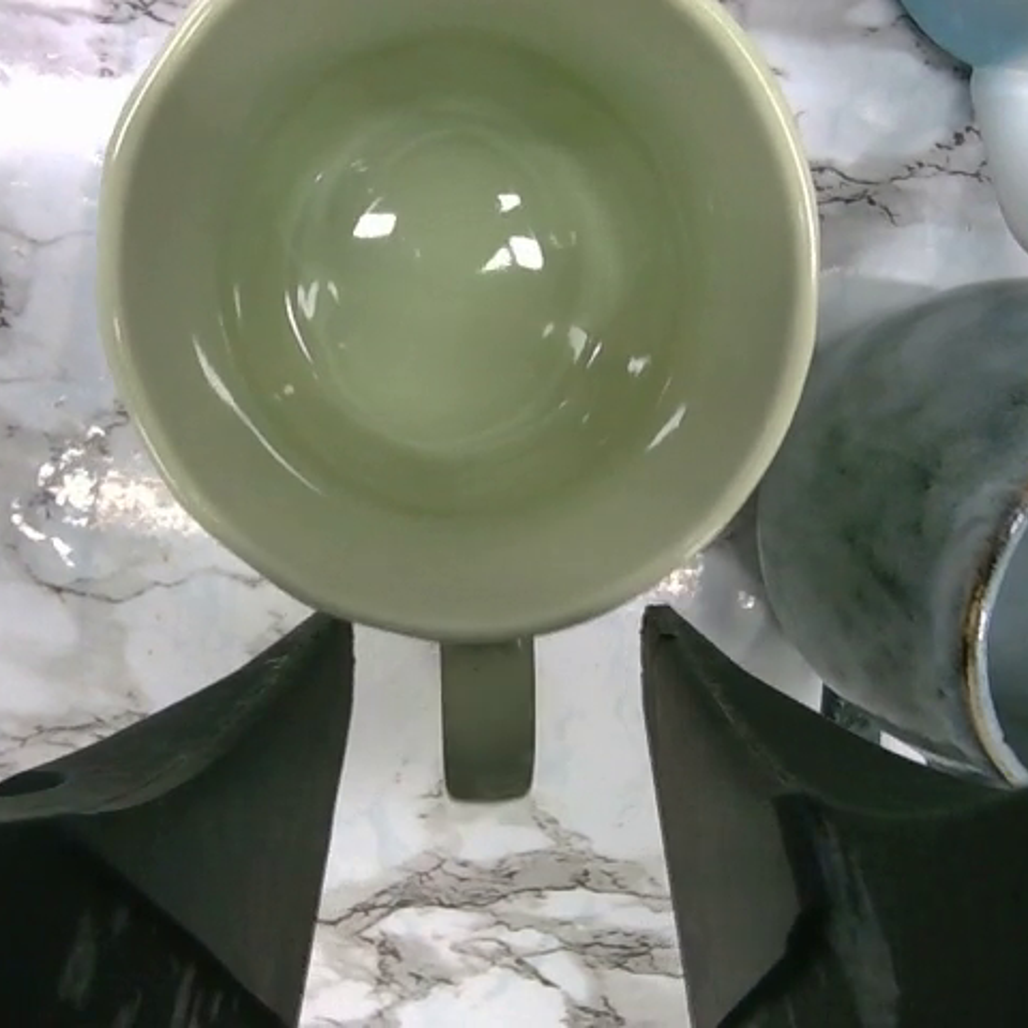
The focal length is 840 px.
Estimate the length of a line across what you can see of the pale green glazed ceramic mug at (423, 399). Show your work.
Real span ~ 8.3 cm
Edges: (123, 399), (797, 399)
Span in the image = 797 - 123 = 674 px
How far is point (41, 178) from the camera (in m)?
0.169
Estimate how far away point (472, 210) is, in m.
0.159
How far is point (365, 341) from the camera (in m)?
0.162
